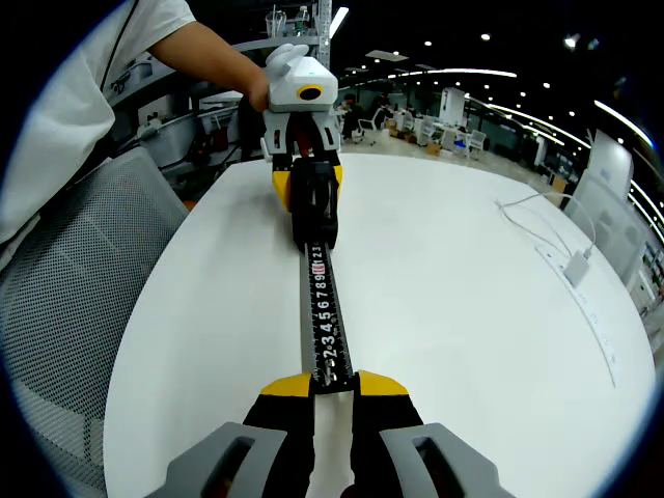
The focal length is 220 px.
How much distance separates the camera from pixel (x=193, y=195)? 1127 mm.
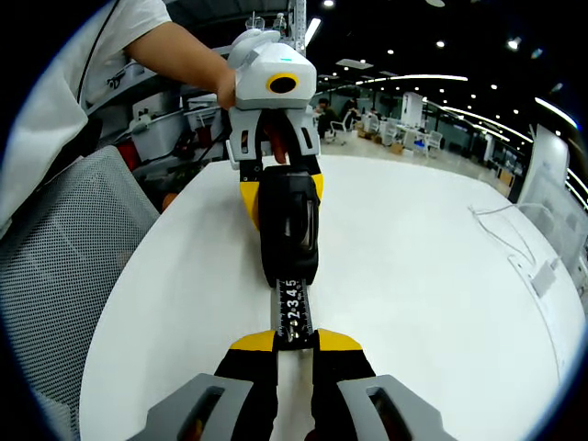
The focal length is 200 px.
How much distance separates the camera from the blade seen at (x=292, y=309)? 128 mm.
